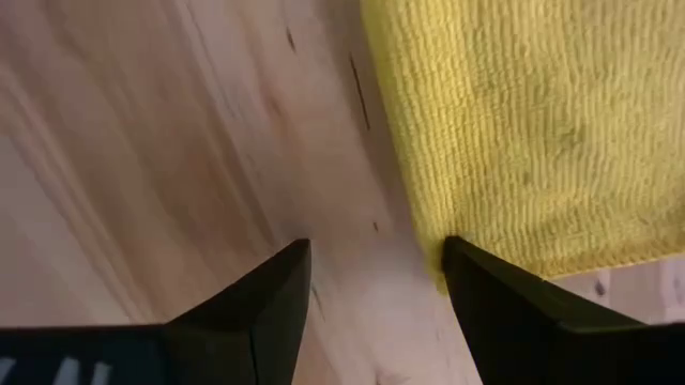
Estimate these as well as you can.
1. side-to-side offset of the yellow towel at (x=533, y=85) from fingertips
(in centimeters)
right: 3.8
